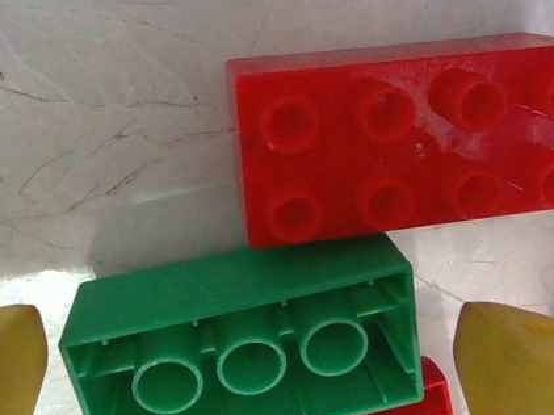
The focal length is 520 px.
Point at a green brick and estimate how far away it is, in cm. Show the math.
Location: (239, 346)
Edges: (72, 382), (413, 308)
Apparent span = √((413 - 72)² + (382 - 308)²) = 349 px
Real span ≈ 6.3 cm
Depth = focal length × real span / apparent span = 520 × 6.3 / 349 = 9.4 cm
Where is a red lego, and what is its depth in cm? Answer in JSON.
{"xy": [366, 141], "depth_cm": 8.9}
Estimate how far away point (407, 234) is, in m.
0.117
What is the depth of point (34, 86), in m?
0.098
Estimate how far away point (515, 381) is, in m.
0.074
